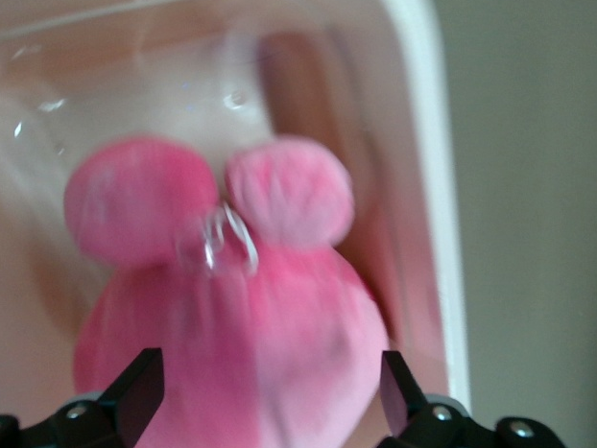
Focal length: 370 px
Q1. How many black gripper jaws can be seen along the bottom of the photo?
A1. Two jaws

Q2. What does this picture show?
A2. It shows a soft pink plush item with a metal ring lying in a clear plastic container, with a gripper's black jaws on either side of it.

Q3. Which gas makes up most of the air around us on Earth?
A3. Nitrogen

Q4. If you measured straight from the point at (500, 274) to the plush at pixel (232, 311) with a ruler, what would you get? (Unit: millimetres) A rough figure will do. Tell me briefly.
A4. Around 302 mm, point to point.

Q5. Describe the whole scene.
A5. A fuzzy pink plush item with two round bumps on top and a silver metal ring sits in a clear plastic container. Two black gripper jaws reach in from the bottom corners. A plain greyish-green surface is visible to the right of the container.

